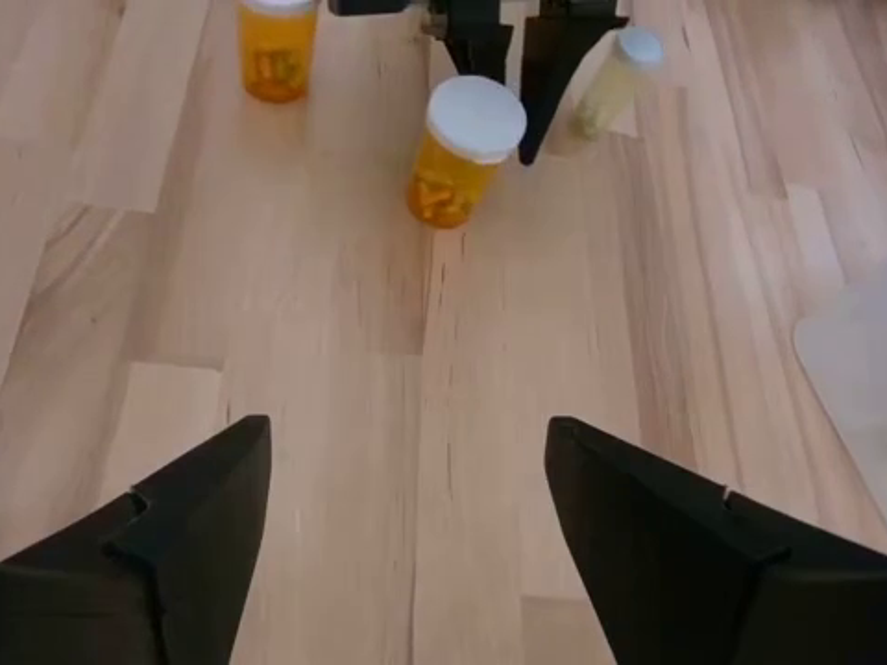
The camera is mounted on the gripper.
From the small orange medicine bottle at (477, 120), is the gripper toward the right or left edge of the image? Left.
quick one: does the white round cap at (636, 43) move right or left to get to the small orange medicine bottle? Left.
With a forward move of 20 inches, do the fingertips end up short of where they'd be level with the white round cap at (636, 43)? No.
